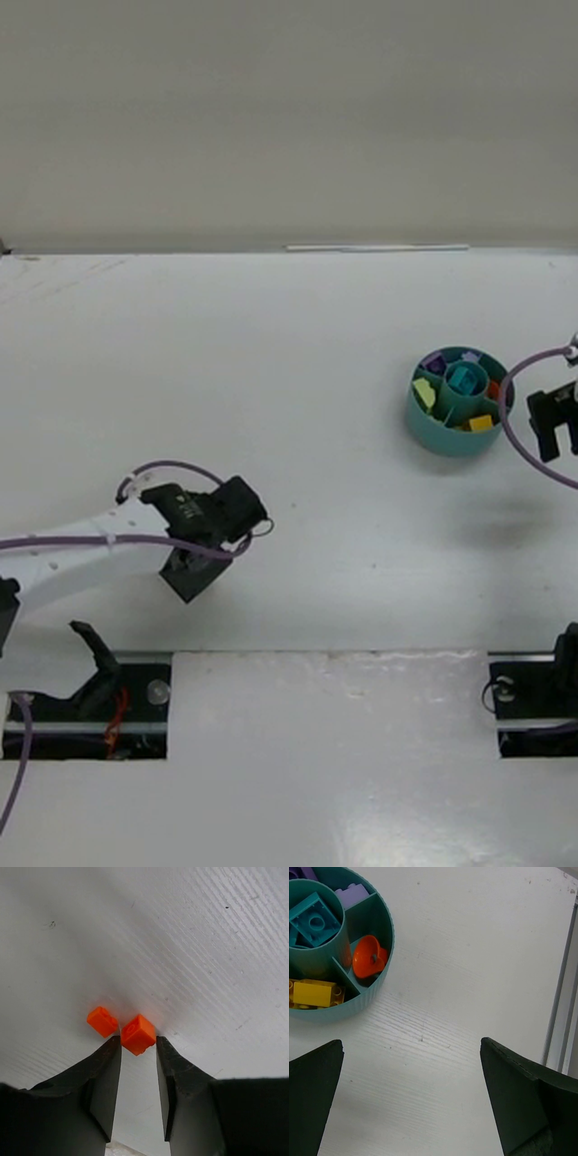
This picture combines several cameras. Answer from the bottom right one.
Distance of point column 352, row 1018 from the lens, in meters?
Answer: 0.289 meters
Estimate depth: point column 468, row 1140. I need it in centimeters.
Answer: 30.0 centimeters
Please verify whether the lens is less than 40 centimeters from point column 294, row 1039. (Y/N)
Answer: Y
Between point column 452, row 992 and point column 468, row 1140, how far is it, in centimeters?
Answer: 19.3 centimeters
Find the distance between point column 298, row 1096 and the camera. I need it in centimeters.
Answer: 9.1 centimeters
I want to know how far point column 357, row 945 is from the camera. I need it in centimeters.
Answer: 26.6 centimeters
